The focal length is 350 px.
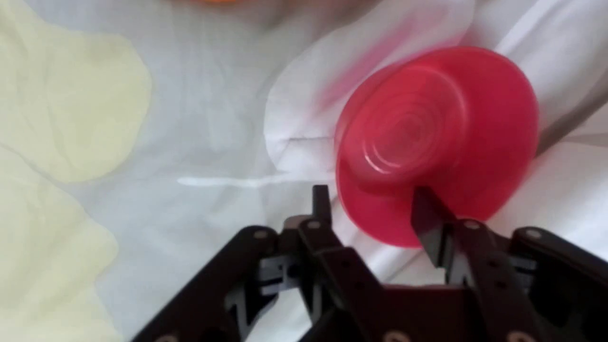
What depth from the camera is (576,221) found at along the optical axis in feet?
0.637

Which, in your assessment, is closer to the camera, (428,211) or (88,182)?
(428,211)

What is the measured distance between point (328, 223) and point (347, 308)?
0.177 ft

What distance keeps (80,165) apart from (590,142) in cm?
31.3

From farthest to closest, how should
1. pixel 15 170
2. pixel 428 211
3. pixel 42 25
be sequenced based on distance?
pixel 15 170
pixel 42 25
pixel 428 211

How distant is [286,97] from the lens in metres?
0.214

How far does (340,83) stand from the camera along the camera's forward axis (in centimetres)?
21.0

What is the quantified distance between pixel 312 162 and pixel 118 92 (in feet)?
0.413

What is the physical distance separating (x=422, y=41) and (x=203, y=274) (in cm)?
17.6

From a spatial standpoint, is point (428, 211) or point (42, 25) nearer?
point (428, 211)

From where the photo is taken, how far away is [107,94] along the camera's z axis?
0.697 ft

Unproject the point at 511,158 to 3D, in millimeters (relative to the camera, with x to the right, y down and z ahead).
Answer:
(119, -8, 202)

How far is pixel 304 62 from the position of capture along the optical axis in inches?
8.18

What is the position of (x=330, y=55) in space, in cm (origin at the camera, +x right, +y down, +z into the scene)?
(1.4, -6.9, 20.6)

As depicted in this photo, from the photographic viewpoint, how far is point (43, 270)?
0.248 m

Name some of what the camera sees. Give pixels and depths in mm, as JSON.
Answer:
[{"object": "pink bowl", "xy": [499, 119], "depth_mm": 201}]

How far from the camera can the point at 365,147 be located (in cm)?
21.7

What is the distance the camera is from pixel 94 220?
24.1 cm
